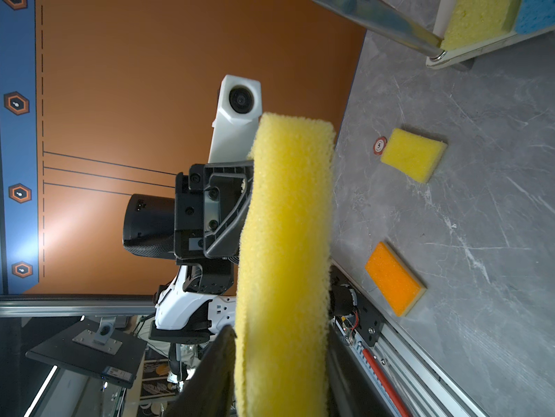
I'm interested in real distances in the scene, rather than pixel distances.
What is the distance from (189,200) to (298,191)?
131mm

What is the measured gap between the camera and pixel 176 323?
0.428 metres

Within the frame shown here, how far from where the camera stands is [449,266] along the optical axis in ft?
1.227

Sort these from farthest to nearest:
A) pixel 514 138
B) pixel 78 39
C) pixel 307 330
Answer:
pixel 78 39
pixel 514 138
pixel 307 330

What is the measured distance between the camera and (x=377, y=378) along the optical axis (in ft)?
1.537

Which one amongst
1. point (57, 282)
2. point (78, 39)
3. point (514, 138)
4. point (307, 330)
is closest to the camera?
point (307, 330)

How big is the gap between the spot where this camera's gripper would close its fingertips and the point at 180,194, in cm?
13.2

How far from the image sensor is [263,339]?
7.9 cm

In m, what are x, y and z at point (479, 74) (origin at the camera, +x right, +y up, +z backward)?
(0.316, 0.196, -0.362)

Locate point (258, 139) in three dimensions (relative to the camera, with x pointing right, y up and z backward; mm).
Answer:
(-7, 24, -85)

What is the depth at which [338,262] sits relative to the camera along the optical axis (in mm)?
635

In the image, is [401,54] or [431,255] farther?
[401,54]

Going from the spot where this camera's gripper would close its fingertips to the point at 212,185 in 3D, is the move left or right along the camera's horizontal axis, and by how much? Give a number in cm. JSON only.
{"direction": "left", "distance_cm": 4.6}

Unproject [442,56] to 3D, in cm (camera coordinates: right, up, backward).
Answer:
(25.1, 21.7, -35.2)

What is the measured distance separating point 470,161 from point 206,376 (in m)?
0.447

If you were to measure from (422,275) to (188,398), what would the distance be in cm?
45.2

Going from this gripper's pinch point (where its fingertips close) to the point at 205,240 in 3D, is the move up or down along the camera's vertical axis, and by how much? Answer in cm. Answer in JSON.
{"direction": "up", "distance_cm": 2.7}

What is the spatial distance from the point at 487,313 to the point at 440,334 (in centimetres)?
8.1

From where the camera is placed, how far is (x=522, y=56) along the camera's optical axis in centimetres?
31.5

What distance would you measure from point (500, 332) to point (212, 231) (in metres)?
0.387

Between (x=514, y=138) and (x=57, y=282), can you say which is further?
(x=57, y=282)

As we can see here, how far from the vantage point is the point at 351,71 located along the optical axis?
0.714 meters

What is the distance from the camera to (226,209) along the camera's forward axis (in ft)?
0.557

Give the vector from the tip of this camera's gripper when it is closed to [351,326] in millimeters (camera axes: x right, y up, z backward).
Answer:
(171, -203, -447)

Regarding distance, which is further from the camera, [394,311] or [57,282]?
[57,282]

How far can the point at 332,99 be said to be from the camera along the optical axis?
0.725 m
